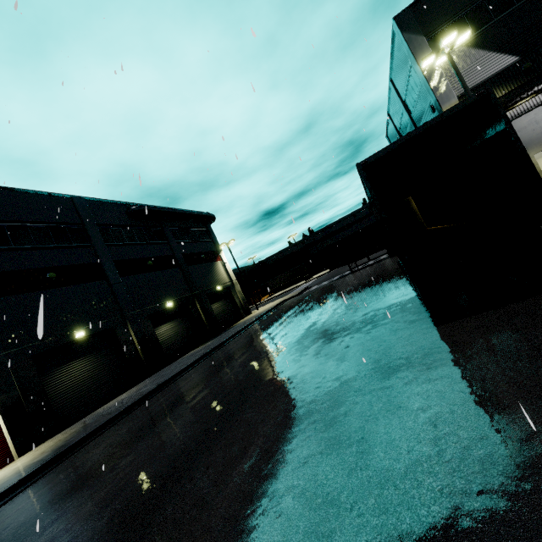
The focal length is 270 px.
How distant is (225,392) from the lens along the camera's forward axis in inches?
335

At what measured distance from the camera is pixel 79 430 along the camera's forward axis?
12.3 metres

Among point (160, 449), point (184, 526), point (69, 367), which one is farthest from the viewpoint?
point (69, 367)

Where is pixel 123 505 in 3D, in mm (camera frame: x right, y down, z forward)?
(-2648, 4195, 4855)

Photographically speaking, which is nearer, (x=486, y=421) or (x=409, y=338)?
(x=486, y=421)

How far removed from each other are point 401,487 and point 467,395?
1571 millimetres

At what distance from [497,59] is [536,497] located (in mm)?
24196

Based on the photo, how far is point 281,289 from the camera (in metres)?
67.1

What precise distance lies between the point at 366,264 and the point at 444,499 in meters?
29.1

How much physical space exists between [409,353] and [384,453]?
2.60 metres

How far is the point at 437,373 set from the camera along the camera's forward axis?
14.0ft

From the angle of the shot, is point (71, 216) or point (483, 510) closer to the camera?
point (483, 510)

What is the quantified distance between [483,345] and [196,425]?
21.6 ft

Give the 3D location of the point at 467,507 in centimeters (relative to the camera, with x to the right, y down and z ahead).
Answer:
(164, 198, 227)

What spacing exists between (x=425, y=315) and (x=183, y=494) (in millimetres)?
6437

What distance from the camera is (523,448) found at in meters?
2.53

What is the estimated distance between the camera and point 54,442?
12266 mm

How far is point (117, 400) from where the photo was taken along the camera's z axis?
16.0 m

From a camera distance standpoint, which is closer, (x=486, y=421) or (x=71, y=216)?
(x=486, y=421)

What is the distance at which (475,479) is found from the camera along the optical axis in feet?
8.07

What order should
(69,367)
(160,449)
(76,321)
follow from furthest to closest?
(76,321)
(69,367)
(160,449)

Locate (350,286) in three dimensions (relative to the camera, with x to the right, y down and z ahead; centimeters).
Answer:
(548, 108, 1875)

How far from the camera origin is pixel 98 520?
475 cm
